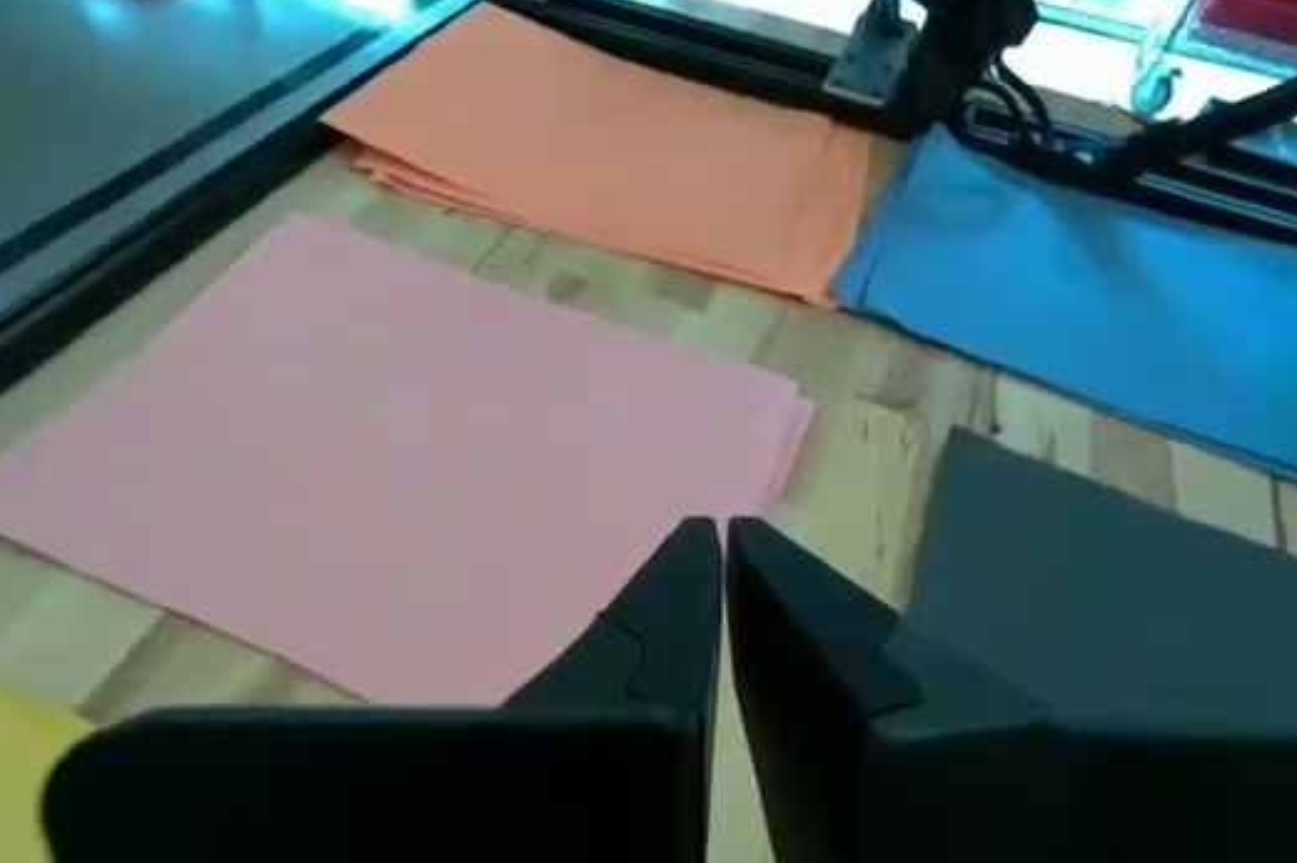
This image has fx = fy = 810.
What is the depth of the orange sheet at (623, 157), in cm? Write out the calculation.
Actual span: about 34.1 cm
Edges: (380, 76), (851, 233)
Apparent span = sqrt((851 - 380)^2 + (233 - 76)^2) = 496 px
Distance from the camera = focal length * actual span / apparent span = 810 * 34.1 / 496 = 55.7 cm
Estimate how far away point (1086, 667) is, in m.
0.314
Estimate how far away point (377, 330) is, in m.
0.397
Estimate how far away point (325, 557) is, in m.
0.312
